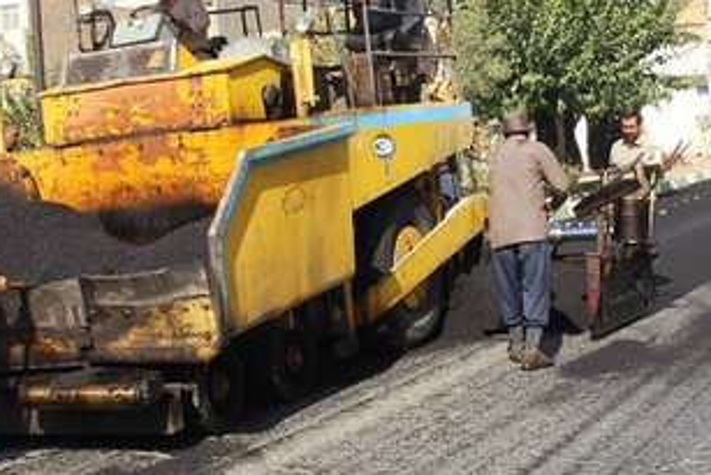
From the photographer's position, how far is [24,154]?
26.0 ft

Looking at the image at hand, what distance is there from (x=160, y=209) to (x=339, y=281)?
3.65 ft

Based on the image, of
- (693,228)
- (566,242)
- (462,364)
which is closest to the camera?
(462,364)

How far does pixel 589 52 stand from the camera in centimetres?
2561

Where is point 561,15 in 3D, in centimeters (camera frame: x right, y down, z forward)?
(400, -432, 2552)

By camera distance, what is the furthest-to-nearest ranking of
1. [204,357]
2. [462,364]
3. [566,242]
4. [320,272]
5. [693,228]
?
[693,228], [566,242], [462,364], [320,272], [204,357]

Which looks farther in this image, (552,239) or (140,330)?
(552,239)

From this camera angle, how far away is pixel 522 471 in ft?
18.9

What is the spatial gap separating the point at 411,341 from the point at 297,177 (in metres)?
2.62

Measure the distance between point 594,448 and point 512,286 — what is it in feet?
8.50

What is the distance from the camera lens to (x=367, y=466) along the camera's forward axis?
6022 millimetres

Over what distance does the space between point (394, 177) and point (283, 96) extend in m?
0.95

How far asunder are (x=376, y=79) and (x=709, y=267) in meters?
5.53

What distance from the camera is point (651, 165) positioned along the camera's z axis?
10.2m

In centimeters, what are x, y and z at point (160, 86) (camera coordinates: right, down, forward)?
(-108, -84, 747)

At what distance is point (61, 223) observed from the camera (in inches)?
285

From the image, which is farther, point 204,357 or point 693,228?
point 693,228

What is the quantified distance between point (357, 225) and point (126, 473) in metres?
2.66

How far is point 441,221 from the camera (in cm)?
915

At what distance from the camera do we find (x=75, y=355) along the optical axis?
253 inches

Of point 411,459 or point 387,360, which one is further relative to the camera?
point 387,360

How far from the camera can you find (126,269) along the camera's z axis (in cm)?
661

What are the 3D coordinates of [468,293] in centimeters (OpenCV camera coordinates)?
(92, 45, 1060)
